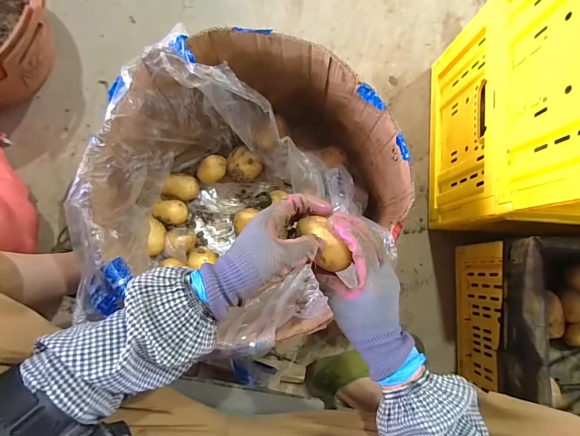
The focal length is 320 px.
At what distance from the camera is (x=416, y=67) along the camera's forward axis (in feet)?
2.52

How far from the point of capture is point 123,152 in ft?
1.54

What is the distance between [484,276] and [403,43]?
565 millimetres

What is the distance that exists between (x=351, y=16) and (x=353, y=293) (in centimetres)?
71.9

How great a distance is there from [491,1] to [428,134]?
0.26 m

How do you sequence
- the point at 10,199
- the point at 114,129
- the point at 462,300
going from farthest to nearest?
the point at 462,300
the point at 10,199
the point at 114,129

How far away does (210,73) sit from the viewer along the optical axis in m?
0.47

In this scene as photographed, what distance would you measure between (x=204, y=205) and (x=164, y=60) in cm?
28.1

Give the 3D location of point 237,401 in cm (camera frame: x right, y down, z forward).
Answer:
(-7.7, 27.4, 47.0)

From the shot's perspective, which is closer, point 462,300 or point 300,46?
point 300,46

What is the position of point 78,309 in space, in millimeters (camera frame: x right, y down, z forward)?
(-283, 124, 444)

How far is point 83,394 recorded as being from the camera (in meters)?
0.25

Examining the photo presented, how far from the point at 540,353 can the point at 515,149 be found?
31.7 cm

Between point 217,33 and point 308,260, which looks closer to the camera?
point 308,260

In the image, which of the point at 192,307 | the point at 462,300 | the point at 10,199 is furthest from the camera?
the point at 462,300

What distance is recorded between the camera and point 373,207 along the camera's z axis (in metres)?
0.65

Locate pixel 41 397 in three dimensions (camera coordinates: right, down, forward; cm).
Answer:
(-18.5, 13.4, 24.6)

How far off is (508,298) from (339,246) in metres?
0.41

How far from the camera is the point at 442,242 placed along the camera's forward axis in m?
0.71

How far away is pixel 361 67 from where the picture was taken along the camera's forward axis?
2.498ft

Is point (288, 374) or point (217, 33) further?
point (288, 374)

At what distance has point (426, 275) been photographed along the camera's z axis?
0.70 metres

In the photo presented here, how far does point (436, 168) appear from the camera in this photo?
71.2 cm
